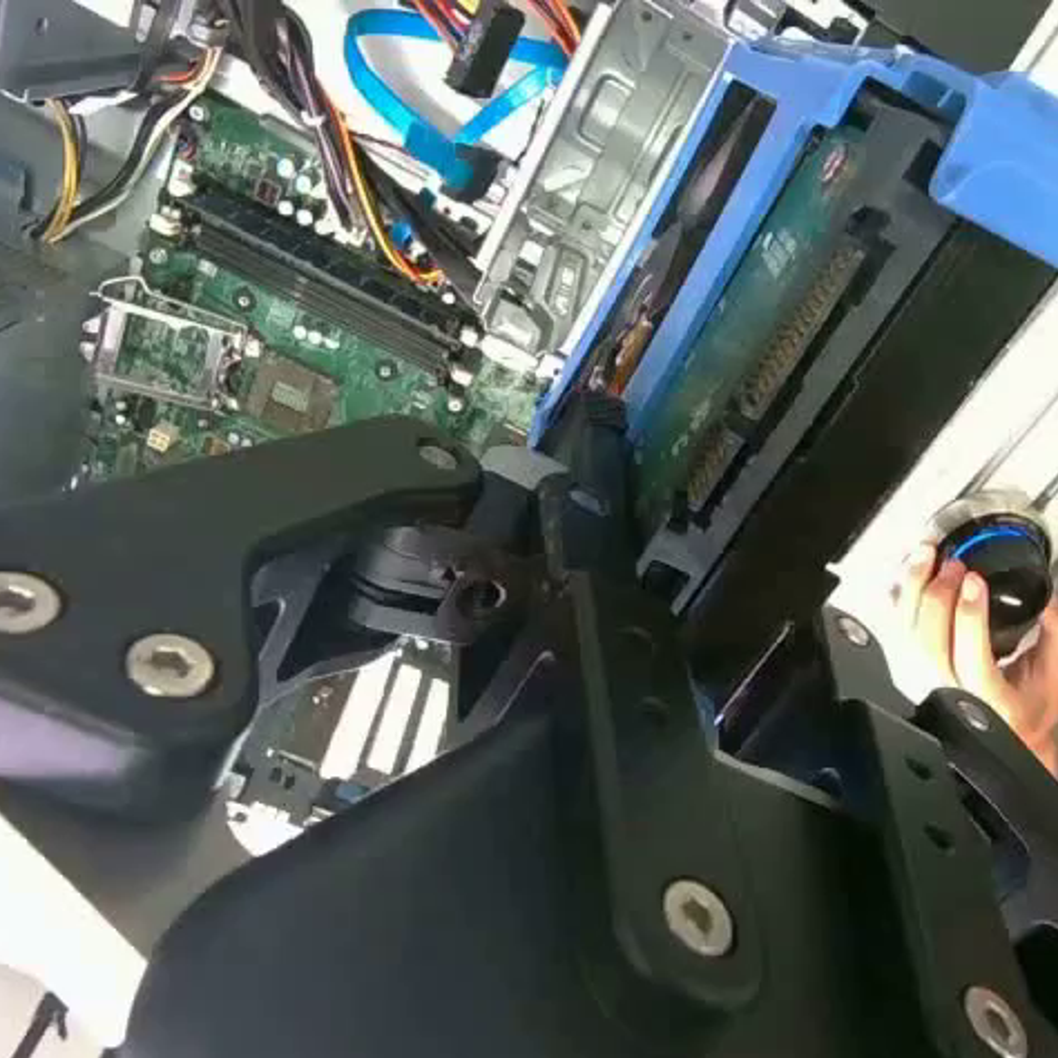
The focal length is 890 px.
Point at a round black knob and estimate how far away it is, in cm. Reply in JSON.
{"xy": [1001, 545], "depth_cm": 48.2}
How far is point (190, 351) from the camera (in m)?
0.452
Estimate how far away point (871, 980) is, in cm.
7.2
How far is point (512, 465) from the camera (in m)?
0.124
